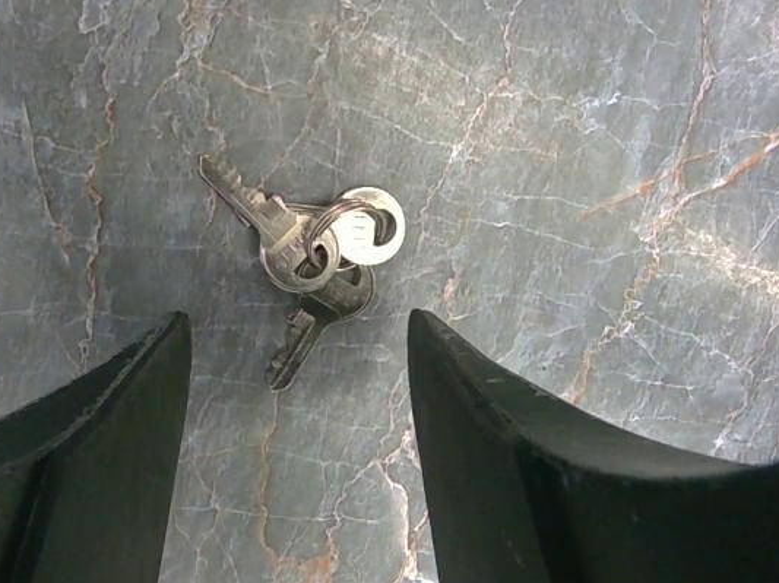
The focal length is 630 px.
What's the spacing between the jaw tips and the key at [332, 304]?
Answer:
Distance from the claw tips to the key at [332, 304] is estimated at 1.3 centimetres.
